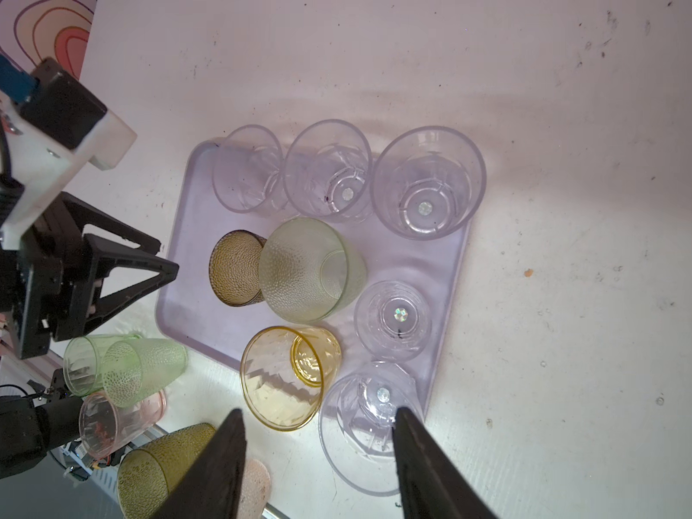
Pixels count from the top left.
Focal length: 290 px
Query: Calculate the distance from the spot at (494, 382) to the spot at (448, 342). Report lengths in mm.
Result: Approximately 50 mm.
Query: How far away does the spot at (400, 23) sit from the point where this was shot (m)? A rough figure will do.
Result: I'd estimate 0.34 m.
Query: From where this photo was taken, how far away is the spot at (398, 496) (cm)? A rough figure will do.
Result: Depth: 30 cm.
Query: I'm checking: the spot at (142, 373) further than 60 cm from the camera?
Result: No.
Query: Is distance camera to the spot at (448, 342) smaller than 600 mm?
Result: Yes.
